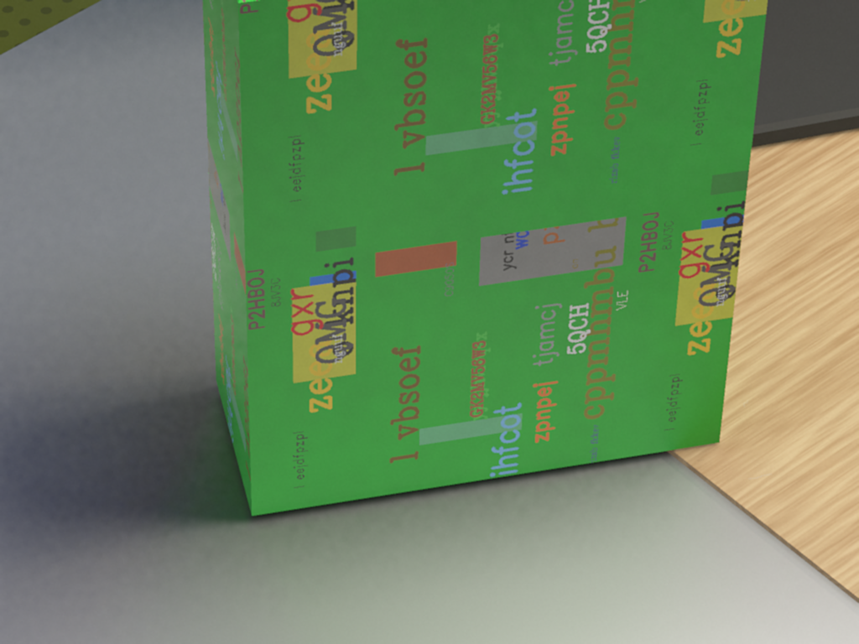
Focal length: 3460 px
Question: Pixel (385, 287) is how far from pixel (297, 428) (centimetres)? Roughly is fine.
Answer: 6 centimeters.

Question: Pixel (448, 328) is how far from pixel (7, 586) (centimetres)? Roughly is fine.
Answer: 16 centimeters.

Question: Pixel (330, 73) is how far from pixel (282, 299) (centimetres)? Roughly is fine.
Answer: 9 centimeters.

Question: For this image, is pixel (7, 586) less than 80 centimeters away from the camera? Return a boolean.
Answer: False

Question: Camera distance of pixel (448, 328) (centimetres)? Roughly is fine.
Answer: 106 centimeters.

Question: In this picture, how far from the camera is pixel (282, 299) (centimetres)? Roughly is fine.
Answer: 104 centimeters.

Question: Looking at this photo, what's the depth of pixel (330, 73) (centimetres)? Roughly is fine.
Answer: 98 centimeters.

